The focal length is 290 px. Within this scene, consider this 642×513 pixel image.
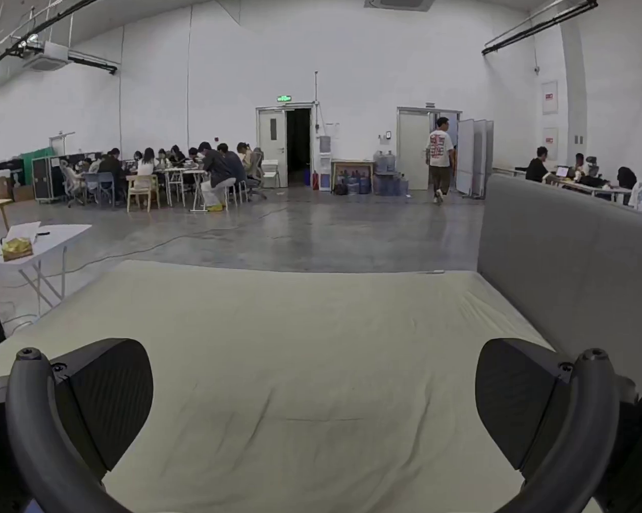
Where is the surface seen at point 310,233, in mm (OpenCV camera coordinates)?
(-143, -301, 3778)

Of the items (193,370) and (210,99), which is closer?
(193,370)

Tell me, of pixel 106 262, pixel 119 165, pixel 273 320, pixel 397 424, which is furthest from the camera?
pixel 119 165

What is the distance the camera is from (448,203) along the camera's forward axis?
5773 millimetres

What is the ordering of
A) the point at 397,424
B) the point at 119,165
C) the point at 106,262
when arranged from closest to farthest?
the point at 397,424 < the point at 106,262 < the point at 119,165

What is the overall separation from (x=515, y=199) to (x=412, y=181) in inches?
256.05

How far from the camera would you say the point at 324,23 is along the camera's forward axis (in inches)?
221.96

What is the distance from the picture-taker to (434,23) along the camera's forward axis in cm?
546.7

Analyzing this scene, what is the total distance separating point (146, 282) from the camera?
1264 mm

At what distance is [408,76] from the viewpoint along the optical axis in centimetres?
611.2

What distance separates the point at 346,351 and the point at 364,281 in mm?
516

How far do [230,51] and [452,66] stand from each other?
5.864m

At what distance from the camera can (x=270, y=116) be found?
6666mm

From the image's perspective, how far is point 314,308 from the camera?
1.137 meters

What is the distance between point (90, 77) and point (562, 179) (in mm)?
12616

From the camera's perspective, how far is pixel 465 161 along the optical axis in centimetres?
627.3

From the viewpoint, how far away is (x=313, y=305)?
3.808 feet

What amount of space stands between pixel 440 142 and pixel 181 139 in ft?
21.357

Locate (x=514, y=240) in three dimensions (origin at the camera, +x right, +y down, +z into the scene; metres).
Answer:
(0.806, -0.035, 1.047)

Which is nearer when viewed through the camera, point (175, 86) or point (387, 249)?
point (387, 249)

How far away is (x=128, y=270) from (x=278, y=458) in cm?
130.7

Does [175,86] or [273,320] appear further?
[175,86]

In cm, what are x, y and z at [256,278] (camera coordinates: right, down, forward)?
(-30.9, 10.9, 138.2)
